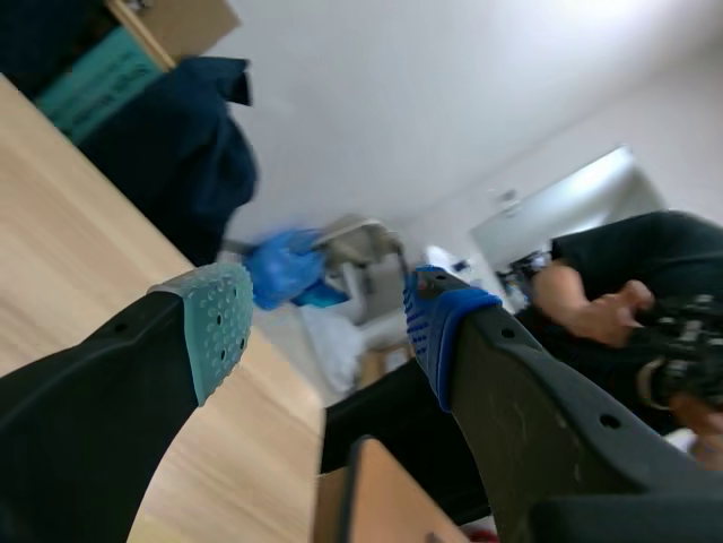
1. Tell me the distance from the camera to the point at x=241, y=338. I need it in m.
roughly 0.10 m
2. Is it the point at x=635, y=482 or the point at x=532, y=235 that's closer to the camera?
the point at x=635, y=482
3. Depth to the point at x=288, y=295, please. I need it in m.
roughly 1.99 m
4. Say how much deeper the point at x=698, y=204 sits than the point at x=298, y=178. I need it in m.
roughly 0.34 m
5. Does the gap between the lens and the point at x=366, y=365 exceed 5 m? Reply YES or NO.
NO
